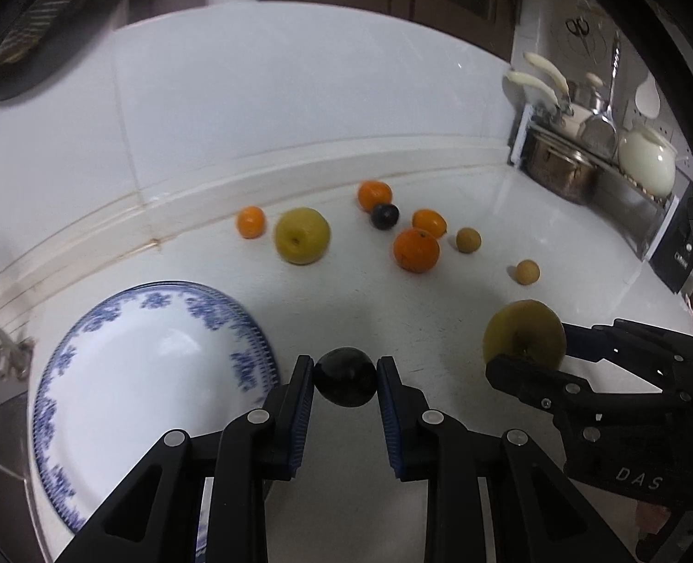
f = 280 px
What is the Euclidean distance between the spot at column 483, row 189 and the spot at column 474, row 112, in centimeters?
16.6 centimeters
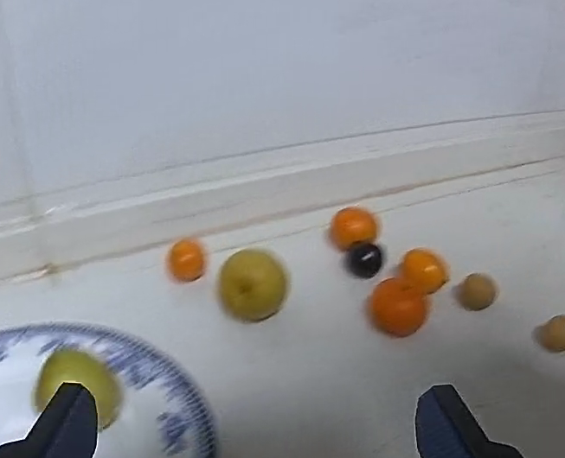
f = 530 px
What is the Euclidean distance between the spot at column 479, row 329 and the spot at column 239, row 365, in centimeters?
17.4 centimeters
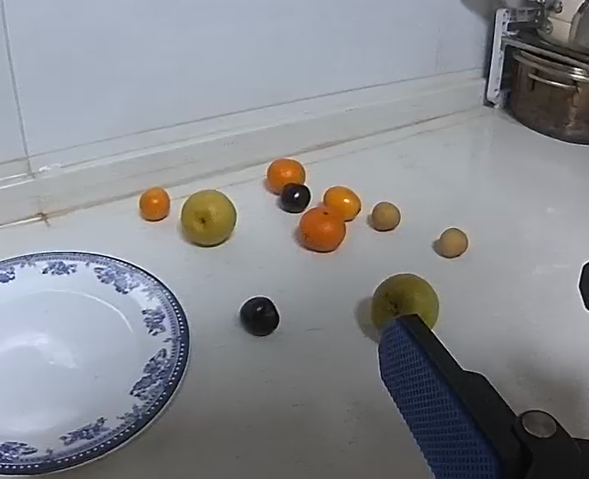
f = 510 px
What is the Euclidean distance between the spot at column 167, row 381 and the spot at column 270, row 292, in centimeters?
12.5 centimeters
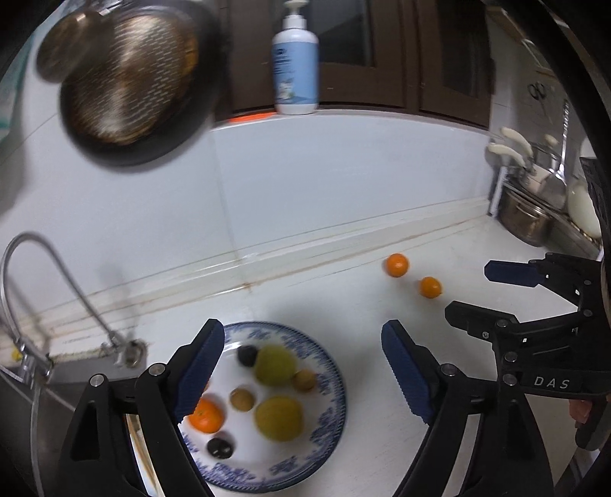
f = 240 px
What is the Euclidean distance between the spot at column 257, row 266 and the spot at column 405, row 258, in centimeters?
24.5 centimeters
